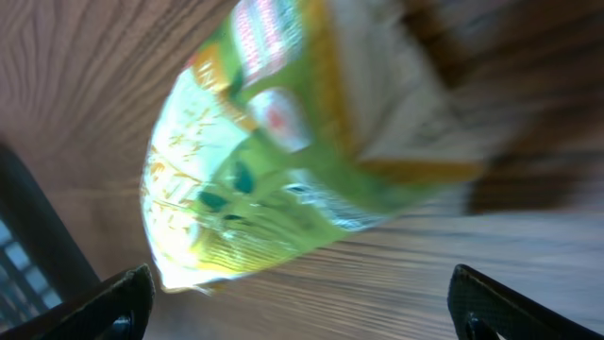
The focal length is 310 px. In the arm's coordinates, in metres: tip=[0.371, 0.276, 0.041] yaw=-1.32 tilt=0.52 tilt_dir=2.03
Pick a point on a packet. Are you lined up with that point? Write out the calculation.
Packet: pixel (332, 72)
Where the gripper would land: (354, 200)
Error right in the image ~ 0.000 m
Error up in the image ~ 0.060 m
Image right, in the arm's axes = (cos(yaw), sin(yaw)) = (cos(-1.32), sin(-1.32)) = (0.248, -0.969)
Image up, in the arm's axes = (-sin(yaw), cos(yaw)) = (0.969, 0.248)
Move = error right * image right + error up * image up = 0.000 * (0.248, -0.969) + 0.060 * (0.969, 0.248) = (0.058, 0.015) m
Target = tip + move = (0.371, 0.276) + (0.058, 0.015) = (0.429, 0.291) m
Length of the move = sqrt(0.058**2 + 0.015**2) = 0.060 m
Lined up (within 0.02 m)? 0.060 >= 0.02, so no
